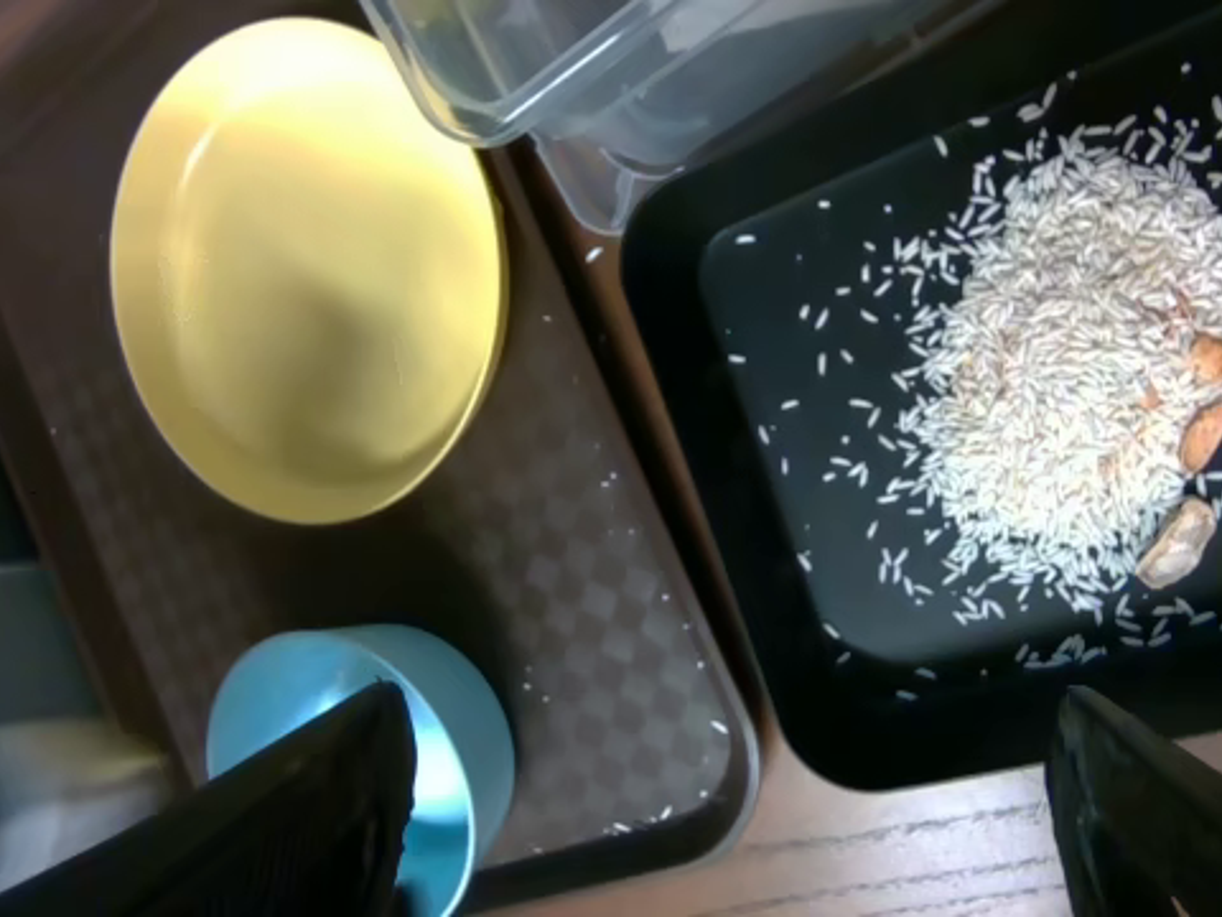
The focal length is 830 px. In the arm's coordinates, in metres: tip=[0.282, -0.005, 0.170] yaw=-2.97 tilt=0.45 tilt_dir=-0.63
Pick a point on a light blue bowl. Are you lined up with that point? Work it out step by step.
Light blue bowl: at (306, 666)
Where the gripper would land: (902, 509)
Offset right in the image ≈ -0.217 m
Offset up in the image ≈ -0.069 m
Image right, in the arm's axes = (cos(yaw), sin(yaw)) = (cos(-2.97), sin(-2.97)) = (-0.985, -0.171)
Image up, in the arm's axes = (-sin(yaw), cos(yaw)) = (0.171, -0.985)
Move = offset right × image right + offset up × image up = -0.217 × (-0.985, -0.171) + (-0.069) × (0.171, -0.985) = (0.202, 0.105) m
Goal = tip + move = (0.282, -0.005) + (0.202, 0.105) = (0.484, 0.100) m
Length of the move = √(0.202² + 0.105²) = 0.228 m
Lined up (within 0.02 m)? 0.228 ≥ 0.02, so no
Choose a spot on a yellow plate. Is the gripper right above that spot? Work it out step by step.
Yellow plate: at (306, 238)
Where the gripper would land: (902, 509)
Offset right in the image ≈ -0.231 m
Offset up in the image ≈ 0.094 m
Image right, in the arm's axes = (cos(yaw), sin(yaw)) = (cos(-2.97), sin(-2.97)) = (-0.985, -0.171)
Image up, in the arm's axes = (-sin(yaw), cos(yaw)) = (0.171, -0.985)
Move = offset right × image right + offset up × image up = -0.231 × (-0.985, -0.171) + 0.094 × (0.171, -0.985) = (0.244, -0.053) m
Goal = tip + move = (0.282, -0.005) + (0.244, -0.053) = (0.526, -0.058) m
Length of the move = √(0.244² + (-0.053)²) = 0.250 m
Lined up (within 0.02 m)? 0.250 ≥ 0.02, so no
